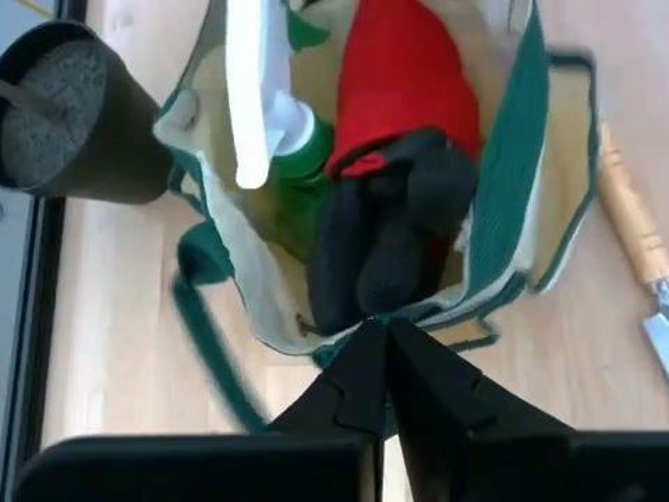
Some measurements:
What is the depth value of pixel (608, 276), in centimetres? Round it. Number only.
24
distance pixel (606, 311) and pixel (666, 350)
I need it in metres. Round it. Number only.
0.03
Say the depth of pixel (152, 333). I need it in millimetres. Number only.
340
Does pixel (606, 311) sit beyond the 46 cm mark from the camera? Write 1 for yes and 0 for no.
0
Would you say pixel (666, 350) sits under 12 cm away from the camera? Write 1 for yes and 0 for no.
0
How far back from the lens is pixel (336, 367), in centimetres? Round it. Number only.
8
